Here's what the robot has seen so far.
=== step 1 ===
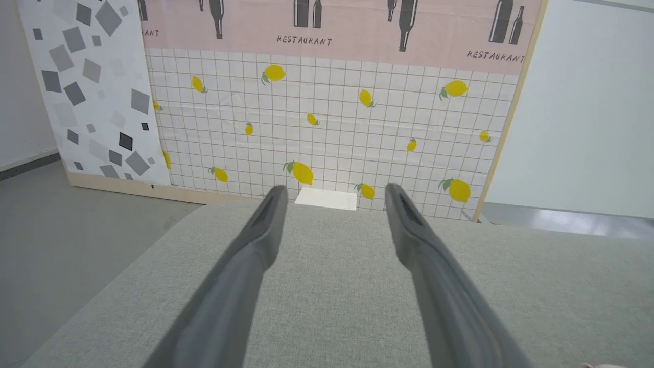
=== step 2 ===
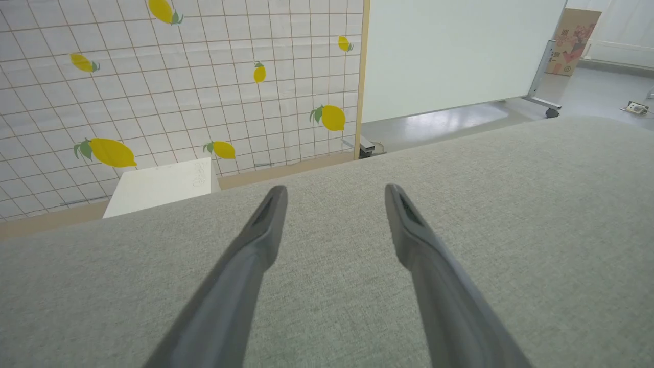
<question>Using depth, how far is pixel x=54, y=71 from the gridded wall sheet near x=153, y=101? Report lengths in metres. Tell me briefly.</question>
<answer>About 0.185 m, straight-line.</answer>
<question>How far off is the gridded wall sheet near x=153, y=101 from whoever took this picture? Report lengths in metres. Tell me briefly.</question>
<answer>Somewhere near 0.584 m.</answer>
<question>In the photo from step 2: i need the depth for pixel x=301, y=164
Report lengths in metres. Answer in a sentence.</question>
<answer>That's 0.835 m.</answer>
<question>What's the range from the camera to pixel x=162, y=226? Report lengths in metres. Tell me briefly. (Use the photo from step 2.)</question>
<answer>0.203 m, roughly.</answer>
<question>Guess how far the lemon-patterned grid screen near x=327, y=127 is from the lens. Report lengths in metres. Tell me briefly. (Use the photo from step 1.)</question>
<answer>0.895 m, roughly.</answer>
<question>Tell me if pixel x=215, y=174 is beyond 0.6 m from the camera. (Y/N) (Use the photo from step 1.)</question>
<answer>Y</answer>
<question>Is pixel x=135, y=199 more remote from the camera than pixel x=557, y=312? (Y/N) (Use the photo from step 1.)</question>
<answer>Y</answer>
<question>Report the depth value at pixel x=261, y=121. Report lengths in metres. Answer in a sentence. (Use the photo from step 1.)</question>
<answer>Its depth is about 0.918 m.</answer>
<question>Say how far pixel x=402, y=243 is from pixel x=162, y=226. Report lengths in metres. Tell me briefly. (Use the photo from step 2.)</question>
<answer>roughly 0.200 m</answer>
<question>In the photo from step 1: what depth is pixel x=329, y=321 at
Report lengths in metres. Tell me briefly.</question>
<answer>0.246 m or so.</answer>
